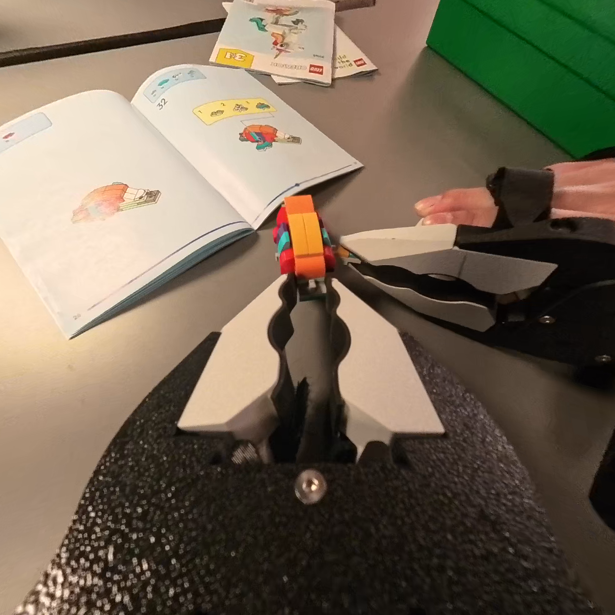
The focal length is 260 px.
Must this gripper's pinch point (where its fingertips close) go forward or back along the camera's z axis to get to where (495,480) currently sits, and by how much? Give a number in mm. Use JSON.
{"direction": "back", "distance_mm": 98}

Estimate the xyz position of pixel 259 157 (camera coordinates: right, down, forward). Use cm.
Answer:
(-3.7, -11.6, 19.9)

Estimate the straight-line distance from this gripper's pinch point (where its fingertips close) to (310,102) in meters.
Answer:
0.225

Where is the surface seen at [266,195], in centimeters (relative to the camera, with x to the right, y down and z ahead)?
(-3.0, -8.2, 18.9)

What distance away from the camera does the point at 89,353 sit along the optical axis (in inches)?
5.51

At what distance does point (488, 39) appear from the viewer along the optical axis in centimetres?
29.5

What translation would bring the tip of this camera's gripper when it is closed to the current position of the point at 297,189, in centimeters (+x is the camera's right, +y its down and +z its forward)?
(-0.8, -7.2, 3.9)

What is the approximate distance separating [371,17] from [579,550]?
588 millimetres

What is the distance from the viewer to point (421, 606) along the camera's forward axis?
1.46 inches

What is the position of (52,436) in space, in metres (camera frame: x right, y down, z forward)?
(-0.122, 0.061, 0.123)

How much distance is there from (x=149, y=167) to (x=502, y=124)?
370 mm

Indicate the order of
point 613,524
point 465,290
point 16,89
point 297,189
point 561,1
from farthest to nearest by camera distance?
point 561,1 → point 16,89 → point 297,189 → point 465,290 → point 613,524

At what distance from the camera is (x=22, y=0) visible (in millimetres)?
265

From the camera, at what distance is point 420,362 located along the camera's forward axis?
0.270 feet

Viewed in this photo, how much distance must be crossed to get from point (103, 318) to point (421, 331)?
0.642 feet

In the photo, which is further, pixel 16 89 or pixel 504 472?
pixel 16 89

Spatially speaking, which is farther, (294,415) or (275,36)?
(275,36)

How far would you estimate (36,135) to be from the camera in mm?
183

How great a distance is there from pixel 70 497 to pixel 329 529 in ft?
0.452

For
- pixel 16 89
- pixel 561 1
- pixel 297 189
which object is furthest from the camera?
pixel 561 1

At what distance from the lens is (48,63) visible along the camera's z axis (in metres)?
0.231

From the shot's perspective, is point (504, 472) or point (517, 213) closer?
point (504, 472)

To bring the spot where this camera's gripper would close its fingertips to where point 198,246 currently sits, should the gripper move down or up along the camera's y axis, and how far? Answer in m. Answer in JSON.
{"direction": "up", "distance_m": 0.023}

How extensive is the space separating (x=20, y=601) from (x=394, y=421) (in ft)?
0.532

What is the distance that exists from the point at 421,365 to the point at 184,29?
1.395 ft

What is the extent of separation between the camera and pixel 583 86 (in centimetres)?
25.3

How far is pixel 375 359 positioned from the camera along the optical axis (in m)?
0.083
